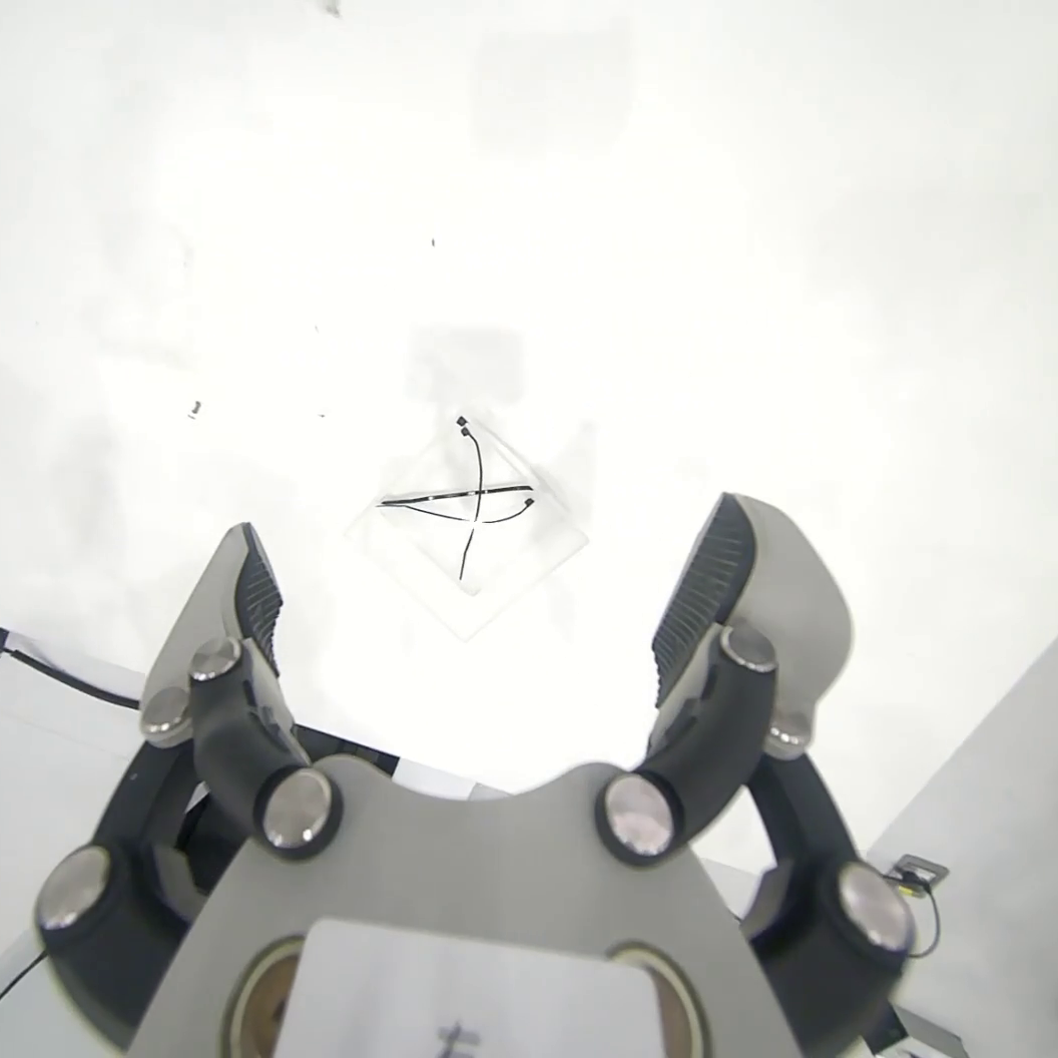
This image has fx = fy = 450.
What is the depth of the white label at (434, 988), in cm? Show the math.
Actual size ≈ 3.5 cm
Opposite edges: (293, 988), (654, 988)
Size in pixels = 654 - 293 = 361 px
Distance from the camera = focal length · actual size / size in pixels = 450 · 3.5 / 361 = 4.4 cm
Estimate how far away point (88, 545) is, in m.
0.298
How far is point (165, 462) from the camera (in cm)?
27.4
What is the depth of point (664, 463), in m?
0.246
